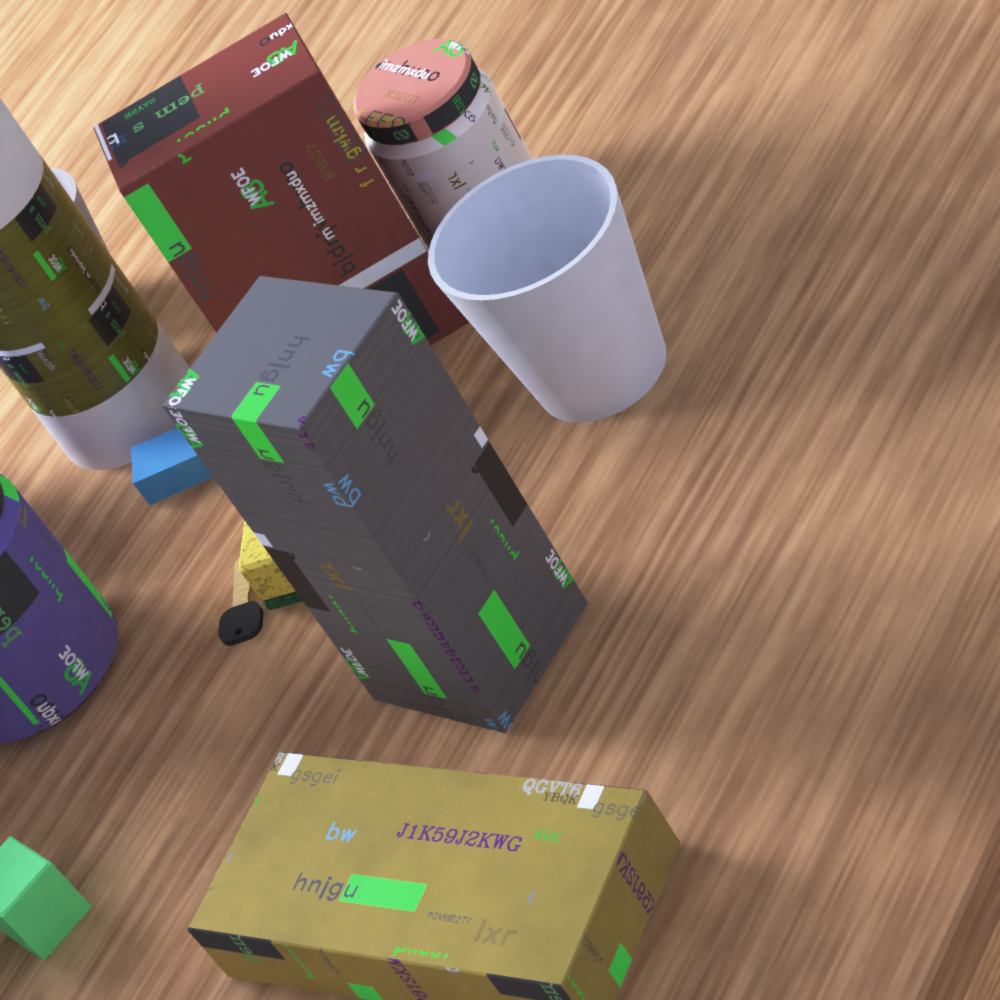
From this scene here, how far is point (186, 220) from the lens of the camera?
119.6 centimetres

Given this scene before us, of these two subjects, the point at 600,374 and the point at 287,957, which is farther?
the point at 600,374

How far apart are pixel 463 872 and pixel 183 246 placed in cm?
35.4

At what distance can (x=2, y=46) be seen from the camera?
65.53 inches

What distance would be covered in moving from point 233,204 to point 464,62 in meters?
0.137

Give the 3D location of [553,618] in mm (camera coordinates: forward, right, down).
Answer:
(1098, 22, 49)

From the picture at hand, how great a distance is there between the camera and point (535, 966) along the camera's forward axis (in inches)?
37.46

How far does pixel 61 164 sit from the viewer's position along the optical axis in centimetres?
153.8

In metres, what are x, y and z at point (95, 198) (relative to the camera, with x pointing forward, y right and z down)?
(1.497, -0.228, -0.170)

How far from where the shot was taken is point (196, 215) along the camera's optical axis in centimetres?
119.7

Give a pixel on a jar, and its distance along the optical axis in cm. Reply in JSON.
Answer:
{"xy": [435, 128], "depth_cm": 124.5}

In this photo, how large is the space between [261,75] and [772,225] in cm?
24.5

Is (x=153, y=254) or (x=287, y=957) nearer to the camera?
(x=287, y=957)

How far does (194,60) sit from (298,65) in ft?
1.266

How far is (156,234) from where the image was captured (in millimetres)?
1196

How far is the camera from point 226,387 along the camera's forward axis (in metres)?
0.999

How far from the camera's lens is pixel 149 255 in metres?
1.435

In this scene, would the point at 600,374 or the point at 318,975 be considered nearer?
the point at 318,975

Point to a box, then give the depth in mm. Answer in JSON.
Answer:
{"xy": [435, 883], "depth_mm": 998}
